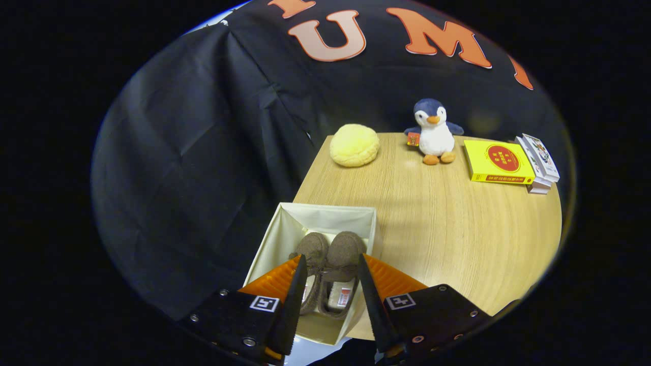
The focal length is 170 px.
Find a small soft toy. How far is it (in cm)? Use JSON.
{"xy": [356, 140], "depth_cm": 48.1}
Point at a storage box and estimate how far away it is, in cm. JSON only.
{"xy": [299, 219], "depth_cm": 34.5}
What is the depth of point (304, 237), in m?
0.367
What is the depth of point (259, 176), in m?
0.799
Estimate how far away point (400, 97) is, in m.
0.510
